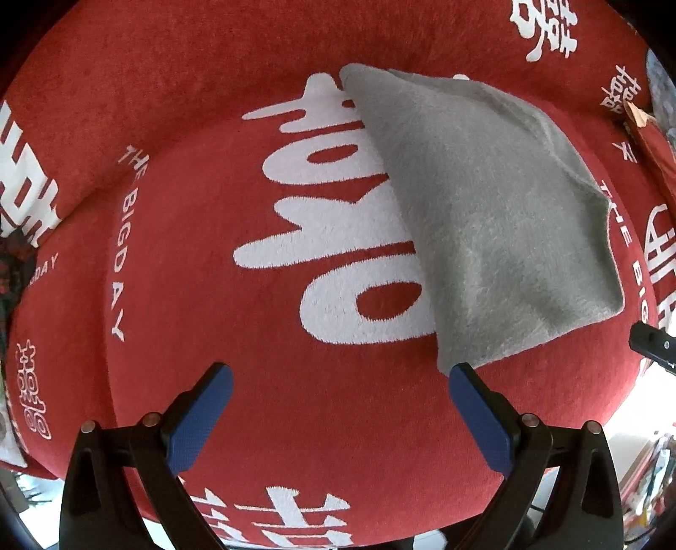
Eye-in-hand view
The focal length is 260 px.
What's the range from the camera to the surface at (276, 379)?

Roughly 17.3 centimeters.

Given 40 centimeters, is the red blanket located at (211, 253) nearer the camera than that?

Yes.

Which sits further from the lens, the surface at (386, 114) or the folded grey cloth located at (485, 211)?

The surface at (386, 114).

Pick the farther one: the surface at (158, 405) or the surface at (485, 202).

The surface at (158, 405).

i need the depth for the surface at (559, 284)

Roughly 13.6 centimeters.

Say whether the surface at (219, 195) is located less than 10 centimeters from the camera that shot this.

No.

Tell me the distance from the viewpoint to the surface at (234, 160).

Roughly 23.1 centimeters.

